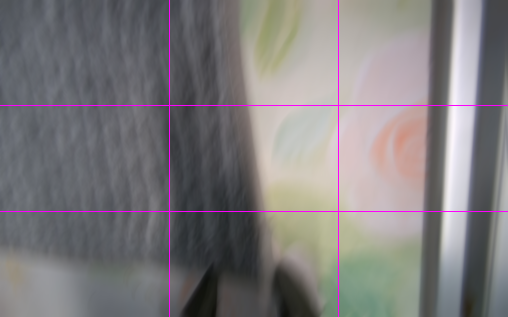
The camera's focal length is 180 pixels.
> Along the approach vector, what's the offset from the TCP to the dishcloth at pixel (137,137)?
0.025 meters
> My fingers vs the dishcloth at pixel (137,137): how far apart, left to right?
0.058 meters left
